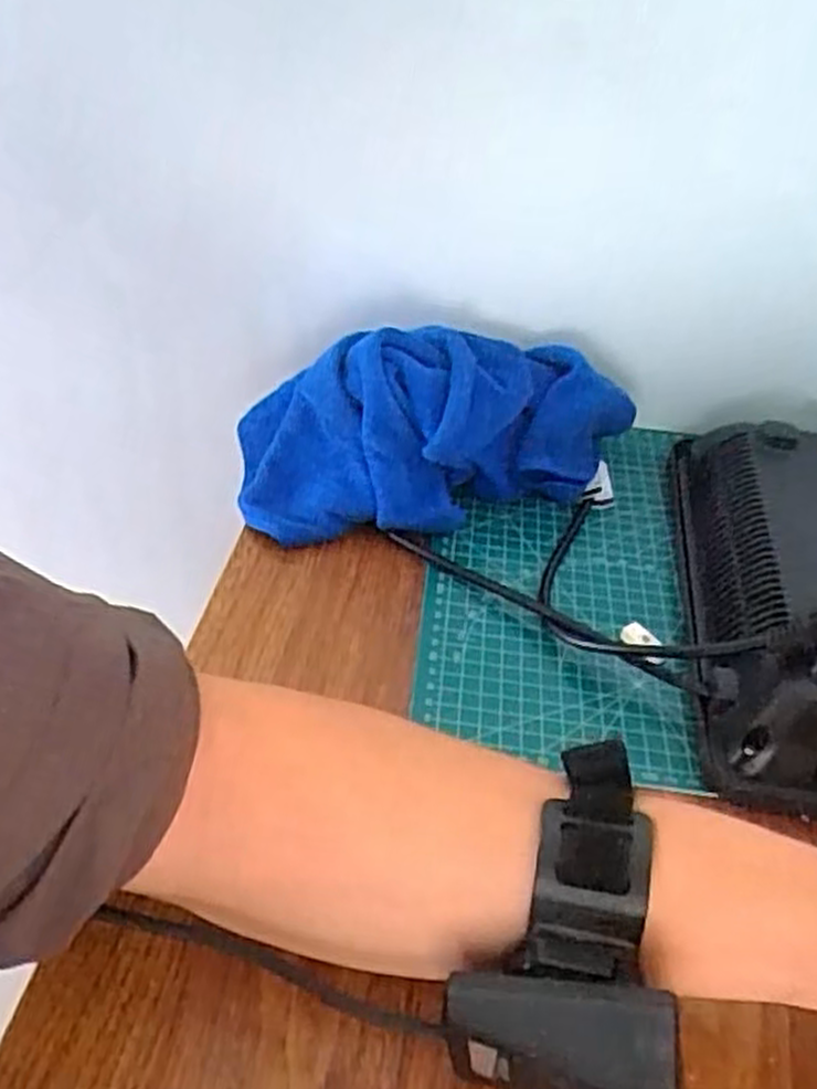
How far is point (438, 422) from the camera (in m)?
0.480
